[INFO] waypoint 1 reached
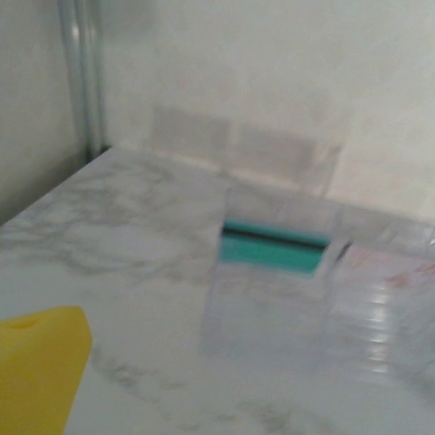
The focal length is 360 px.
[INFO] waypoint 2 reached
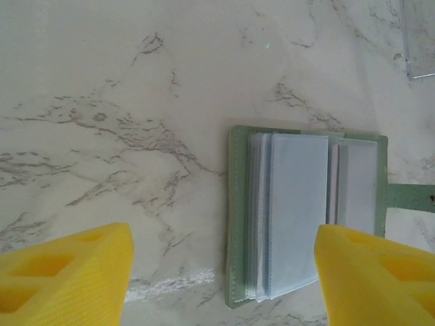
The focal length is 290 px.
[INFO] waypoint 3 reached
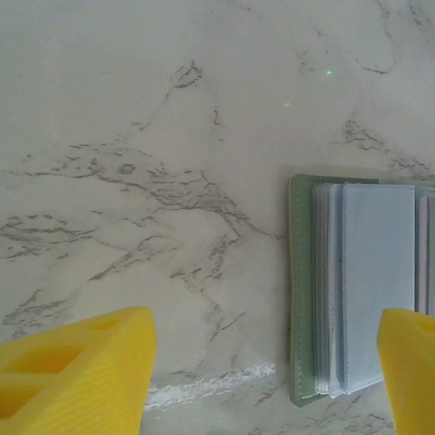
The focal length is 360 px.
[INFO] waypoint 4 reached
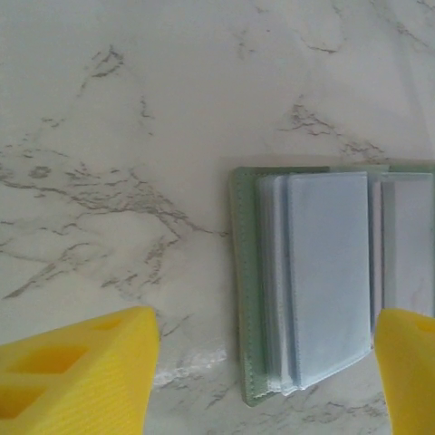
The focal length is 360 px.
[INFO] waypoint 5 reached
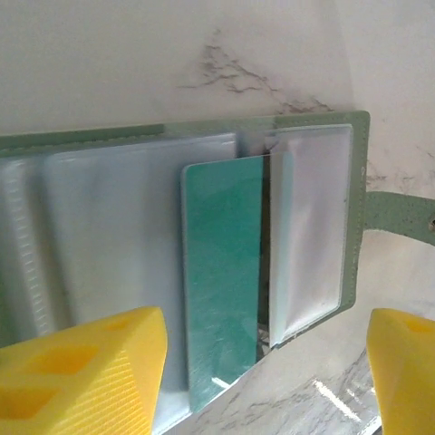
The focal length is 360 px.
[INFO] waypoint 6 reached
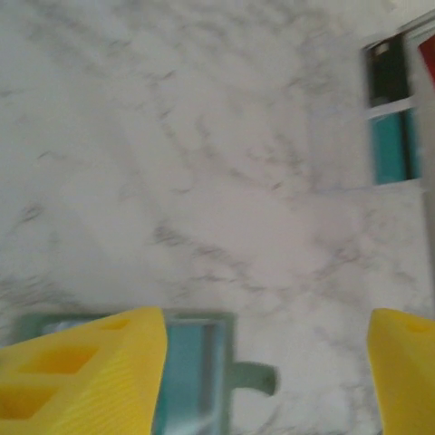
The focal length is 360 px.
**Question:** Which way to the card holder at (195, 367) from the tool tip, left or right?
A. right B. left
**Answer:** B

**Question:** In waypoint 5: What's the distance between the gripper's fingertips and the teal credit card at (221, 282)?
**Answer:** 2.9 centimeters

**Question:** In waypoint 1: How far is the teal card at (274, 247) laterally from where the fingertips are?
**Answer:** right by 0.5 centimeters

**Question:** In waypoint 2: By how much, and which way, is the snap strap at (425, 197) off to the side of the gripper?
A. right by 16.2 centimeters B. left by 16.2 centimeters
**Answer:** A

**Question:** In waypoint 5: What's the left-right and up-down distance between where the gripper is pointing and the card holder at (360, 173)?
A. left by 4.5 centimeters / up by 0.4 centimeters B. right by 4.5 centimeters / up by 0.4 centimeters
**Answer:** B

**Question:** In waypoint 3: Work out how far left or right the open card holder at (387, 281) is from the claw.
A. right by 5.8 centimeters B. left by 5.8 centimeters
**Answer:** A

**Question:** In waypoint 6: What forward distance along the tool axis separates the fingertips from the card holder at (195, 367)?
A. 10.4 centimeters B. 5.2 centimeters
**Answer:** A

